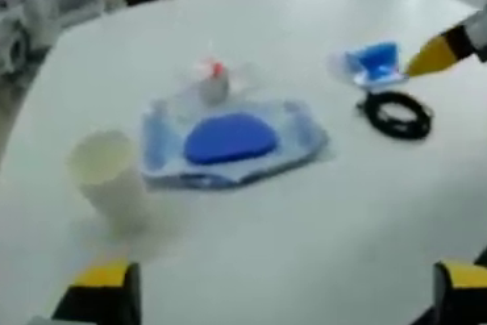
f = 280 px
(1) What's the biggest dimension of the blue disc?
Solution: Around 108 mm.
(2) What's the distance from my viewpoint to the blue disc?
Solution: Around 322 mm.
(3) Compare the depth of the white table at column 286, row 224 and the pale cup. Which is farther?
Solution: The white table.
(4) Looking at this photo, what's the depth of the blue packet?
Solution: Around 468 mm.
